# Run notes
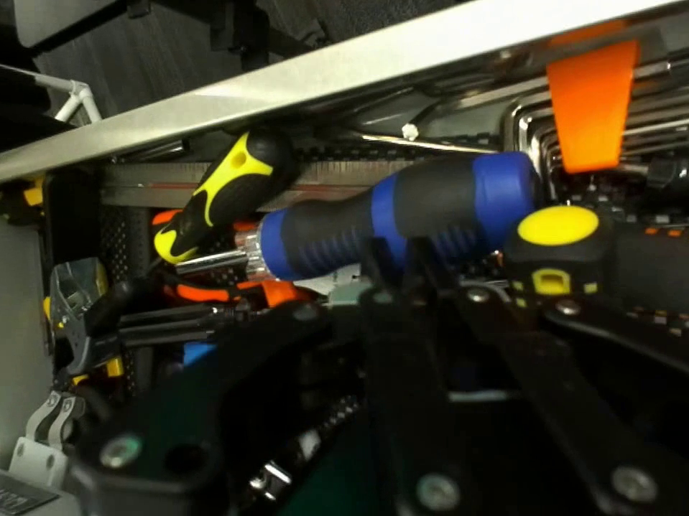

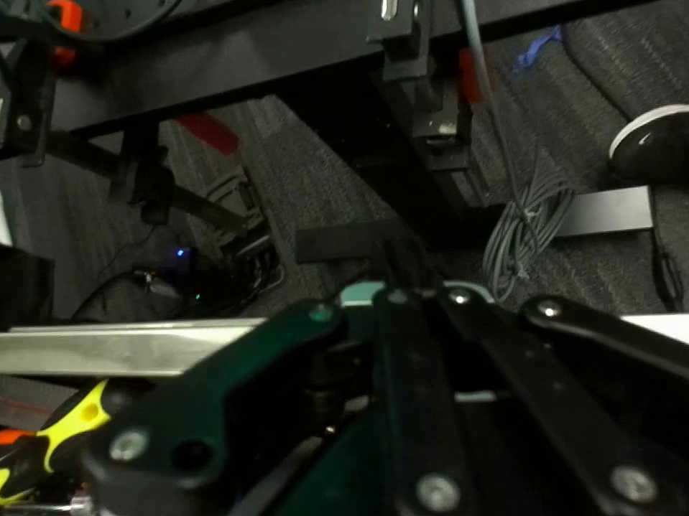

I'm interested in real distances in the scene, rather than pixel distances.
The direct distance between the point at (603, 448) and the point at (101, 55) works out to 0.374 metres.
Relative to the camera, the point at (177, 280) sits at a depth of 1.194 metres.
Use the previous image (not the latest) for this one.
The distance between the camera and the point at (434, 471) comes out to 0.069 metres.
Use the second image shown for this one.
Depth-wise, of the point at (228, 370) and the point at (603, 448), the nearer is the point at (603, 448).
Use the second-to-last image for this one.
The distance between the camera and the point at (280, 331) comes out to 0.110 metres.
